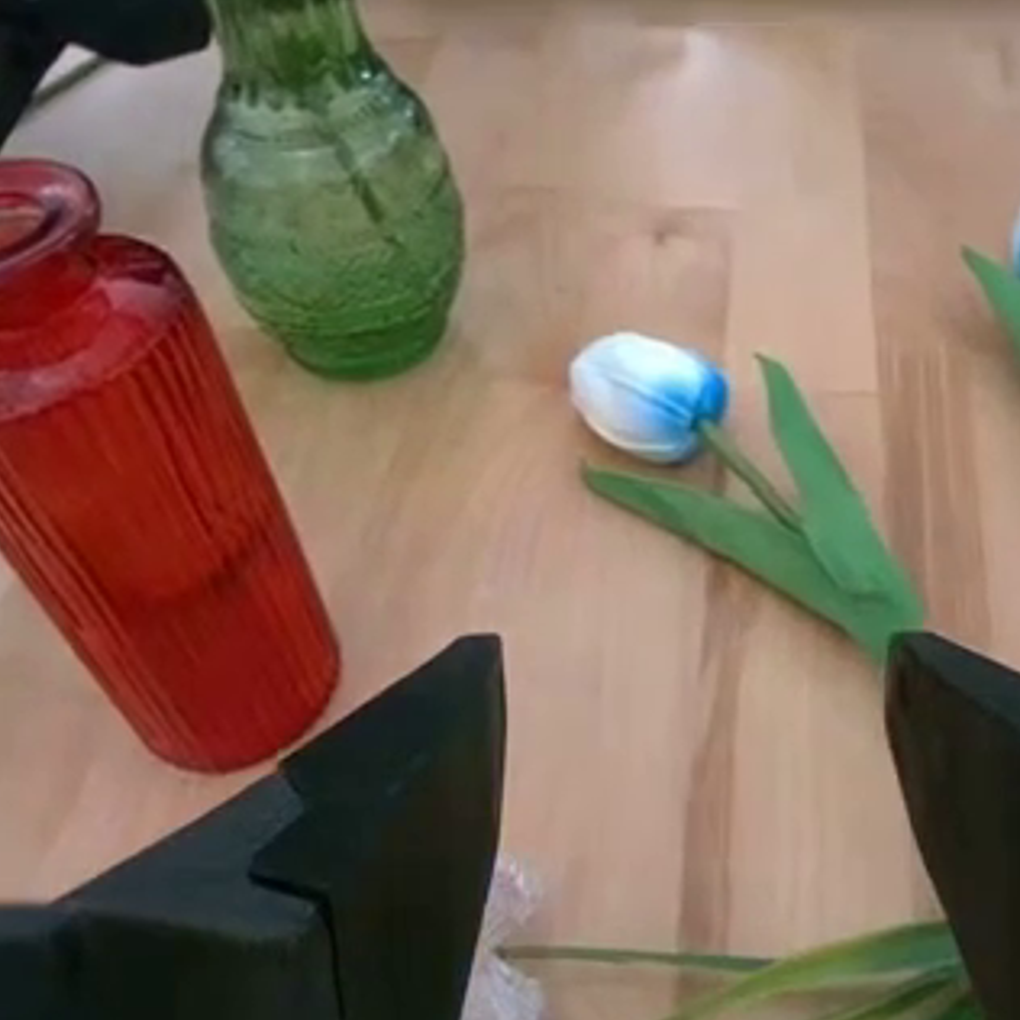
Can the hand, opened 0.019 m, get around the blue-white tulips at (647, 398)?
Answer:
No.
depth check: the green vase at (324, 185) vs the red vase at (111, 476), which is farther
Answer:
the green vase
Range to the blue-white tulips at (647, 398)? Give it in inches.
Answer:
It's roughly 11.4 in from the lens.
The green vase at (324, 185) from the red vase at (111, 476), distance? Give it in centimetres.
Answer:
I'd say 12.8 cm.
